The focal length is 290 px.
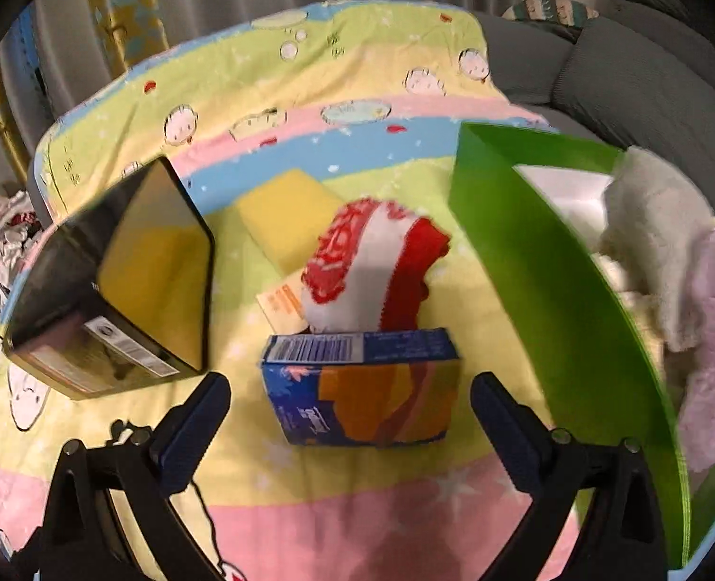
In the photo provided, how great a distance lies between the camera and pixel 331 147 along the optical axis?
0.30 meters

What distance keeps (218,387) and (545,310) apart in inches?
5.78

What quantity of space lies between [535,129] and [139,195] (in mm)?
264

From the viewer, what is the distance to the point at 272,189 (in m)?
0.21

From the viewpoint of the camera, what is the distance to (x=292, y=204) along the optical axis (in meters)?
0.19

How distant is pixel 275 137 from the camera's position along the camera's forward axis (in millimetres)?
333

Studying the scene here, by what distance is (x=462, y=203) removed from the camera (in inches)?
7.55

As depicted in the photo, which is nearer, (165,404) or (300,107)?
(165,404)

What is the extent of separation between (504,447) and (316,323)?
8.6 cm

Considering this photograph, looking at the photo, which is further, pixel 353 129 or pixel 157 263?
pixel 353 129

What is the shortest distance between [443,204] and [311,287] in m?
0.15

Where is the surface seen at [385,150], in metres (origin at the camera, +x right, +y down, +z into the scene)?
(0.029, -0.147, 0.281)

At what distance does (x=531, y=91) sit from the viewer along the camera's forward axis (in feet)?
1.56

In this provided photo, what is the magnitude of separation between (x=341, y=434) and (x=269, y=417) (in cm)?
5.0

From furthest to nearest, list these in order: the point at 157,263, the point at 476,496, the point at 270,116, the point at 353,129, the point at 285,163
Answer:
the point at 270,116, the point at 353,129, the point at 285,163, the point at 157,263, the point at 476,496

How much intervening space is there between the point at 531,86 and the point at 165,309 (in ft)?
2.59

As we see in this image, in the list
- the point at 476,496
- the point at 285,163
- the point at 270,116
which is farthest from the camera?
the point at 270,116

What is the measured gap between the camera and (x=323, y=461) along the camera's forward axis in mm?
122

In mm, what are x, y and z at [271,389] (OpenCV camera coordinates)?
(-32, 37, 100)

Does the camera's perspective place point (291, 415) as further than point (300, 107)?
No

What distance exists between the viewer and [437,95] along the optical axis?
406 mm

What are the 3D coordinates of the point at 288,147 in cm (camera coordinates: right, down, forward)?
(-8.2, -17.1, 31.1)

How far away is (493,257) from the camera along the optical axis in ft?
0.54
